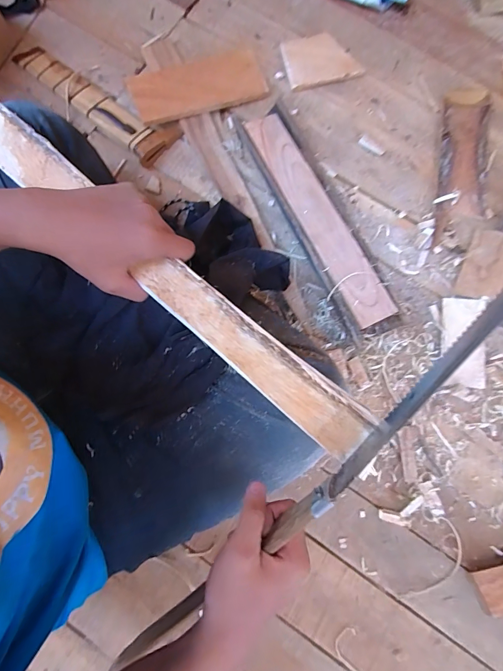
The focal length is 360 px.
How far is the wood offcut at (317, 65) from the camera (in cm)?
66.3
